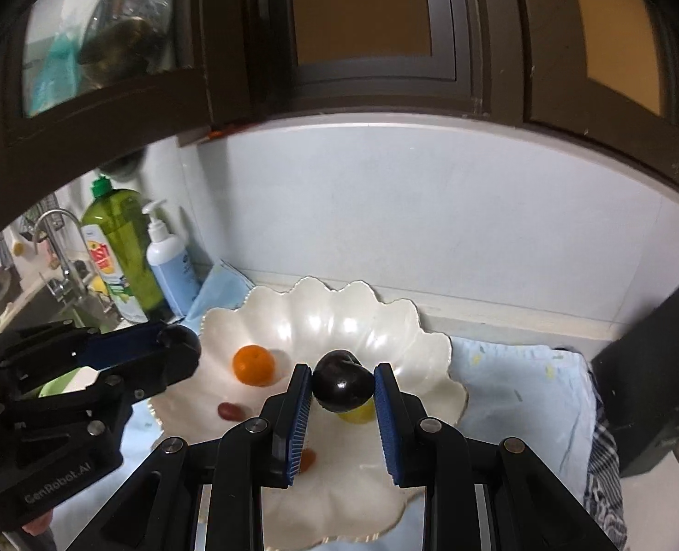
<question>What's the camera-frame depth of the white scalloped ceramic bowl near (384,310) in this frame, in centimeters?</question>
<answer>30.5 cm</answer>
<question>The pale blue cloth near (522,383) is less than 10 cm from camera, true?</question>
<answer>no</answer>
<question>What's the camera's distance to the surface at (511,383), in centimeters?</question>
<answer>25.0 cm</answer>
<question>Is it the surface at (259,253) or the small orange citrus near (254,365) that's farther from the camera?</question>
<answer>the surface at (259,253)</answer>
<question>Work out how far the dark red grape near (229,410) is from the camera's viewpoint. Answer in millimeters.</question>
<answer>245 mm</answer>
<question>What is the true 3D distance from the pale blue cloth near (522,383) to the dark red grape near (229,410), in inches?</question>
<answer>12.2 in</answer>
